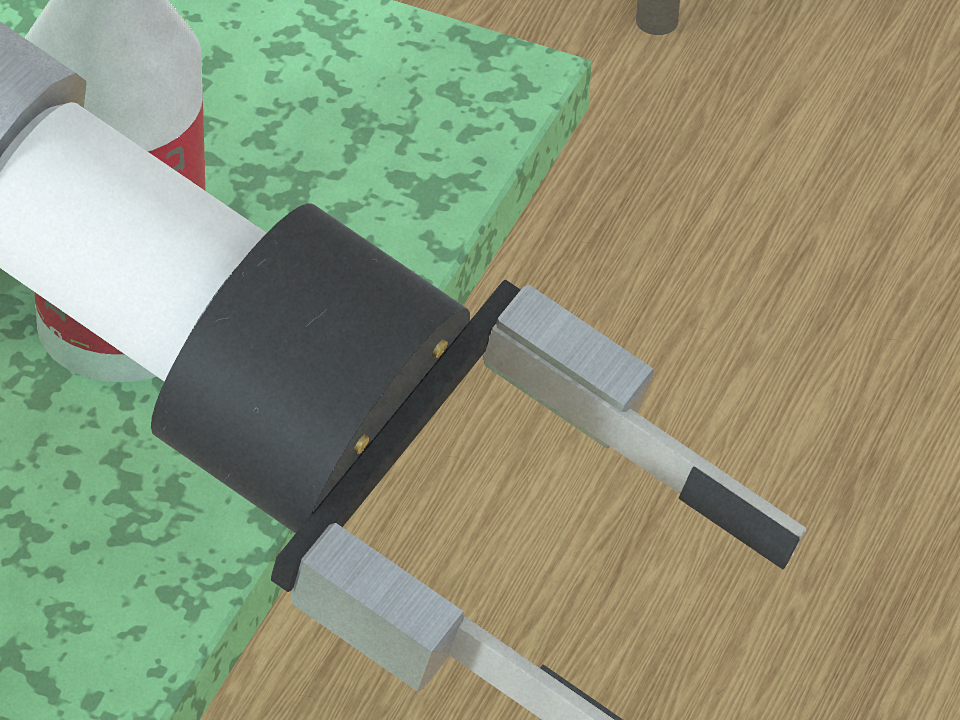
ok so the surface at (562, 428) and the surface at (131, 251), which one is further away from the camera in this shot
The surface at (562, 428).
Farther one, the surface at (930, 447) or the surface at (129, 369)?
The surface at (930, 447).
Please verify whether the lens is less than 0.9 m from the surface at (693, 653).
No.
